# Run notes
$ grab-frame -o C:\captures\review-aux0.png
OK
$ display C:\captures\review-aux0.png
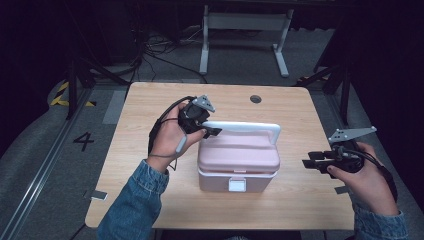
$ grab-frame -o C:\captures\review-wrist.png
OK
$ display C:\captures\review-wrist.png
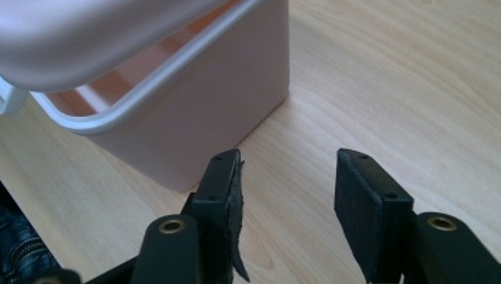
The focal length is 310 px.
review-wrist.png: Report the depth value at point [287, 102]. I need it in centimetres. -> 28.6 centimetres
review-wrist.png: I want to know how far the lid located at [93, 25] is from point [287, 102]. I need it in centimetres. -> 19.2 centimetres
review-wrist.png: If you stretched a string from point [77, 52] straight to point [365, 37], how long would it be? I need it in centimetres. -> 26.8 centimetres
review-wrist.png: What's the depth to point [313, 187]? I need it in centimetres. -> 24.9 centimetres
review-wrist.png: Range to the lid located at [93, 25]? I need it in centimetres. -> 11.9 centimetres
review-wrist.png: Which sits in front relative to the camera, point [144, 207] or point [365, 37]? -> point [144, 207]
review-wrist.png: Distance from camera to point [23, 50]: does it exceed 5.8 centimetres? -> yes
